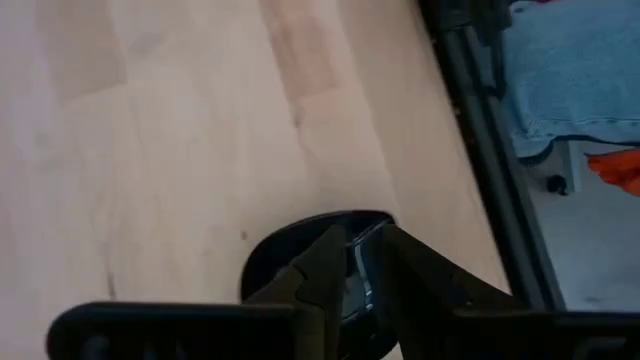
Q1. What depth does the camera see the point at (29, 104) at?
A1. 202 mm.

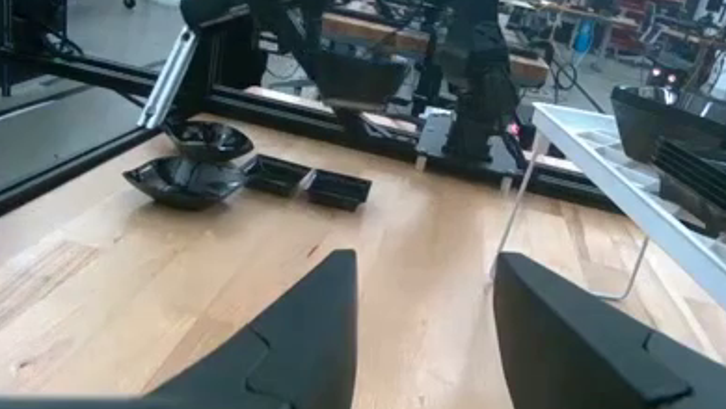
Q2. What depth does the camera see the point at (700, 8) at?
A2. 3780 mm.

